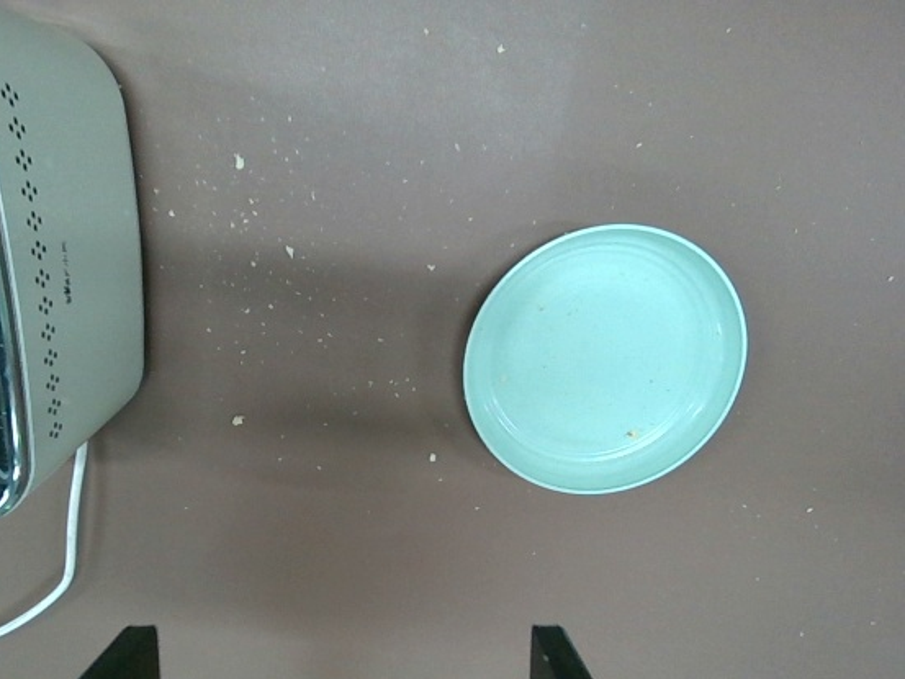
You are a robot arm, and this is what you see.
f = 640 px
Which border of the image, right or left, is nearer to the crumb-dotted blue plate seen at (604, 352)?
right
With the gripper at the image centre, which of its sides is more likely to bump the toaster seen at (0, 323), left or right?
left
